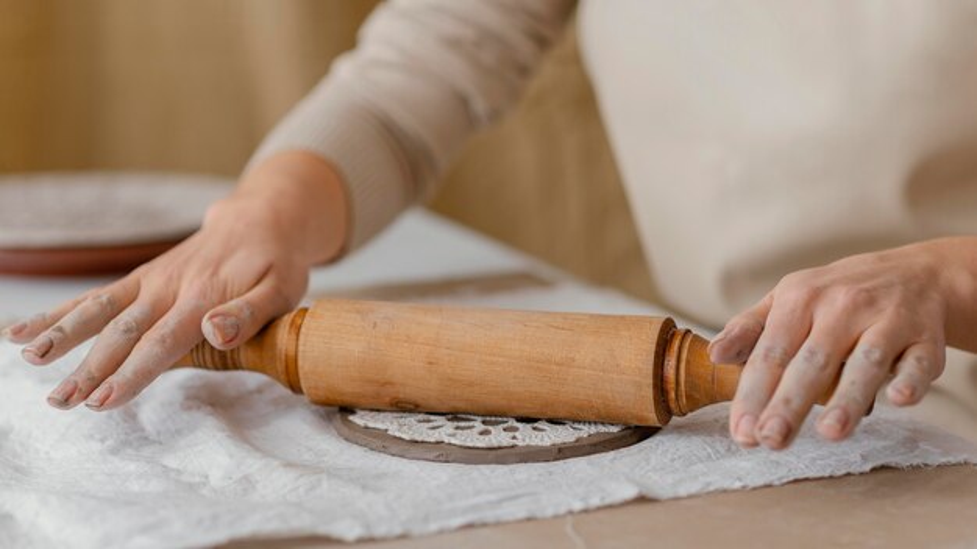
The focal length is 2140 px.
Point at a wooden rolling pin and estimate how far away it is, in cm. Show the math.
Position in the image: (483, 361)
Edges: (192, 351), (735, 375)
Size in the image = sqrt((735 - 192)^2 + (375 - 351)^2) = 544 px
True size: about 28.6 cm
Depth = focal length * true size / size in the image = 2140 * 28.6 / 544 = 112.5 cm
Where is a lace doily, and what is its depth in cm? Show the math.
Position in the image: (478, 429)
Edges: (350, 420), (621, 429)
Size in the image = sqrt((621 - 350)^2 + (429 - 420)^2) = 271 px
True size: about 14.3 cm
Depth = focal length * true size / size in the image = 2140 * 14.3 / 271 = 112.9 cm
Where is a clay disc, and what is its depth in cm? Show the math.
Position in the image: (483, 453)
Edges: (336, 431), (651, 434)
Size in the image = sqrt((651 - 336)^2 + (434 - 431)^2) = 315 px
True size: about 16.2 cm
Depth = focal length * true size / size in the image = 2140 * 16.2 / 315 = 110.1 cm
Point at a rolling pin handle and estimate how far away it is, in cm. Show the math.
Position in the image: (258, 353)
Edges: (175, 365), (297, 347)
Size in the image = sqrt((297 - 175)^2 + (365 - 347)^2) = 123 px
True size: about 6.9 cm
Depth = focal length * true size / size in the image = 2140 * 6.9 / 123 = 120.0 cm
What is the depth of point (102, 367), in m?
1.167
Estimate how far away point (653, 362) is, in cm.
109.3
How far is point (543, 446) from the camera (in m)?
1.098
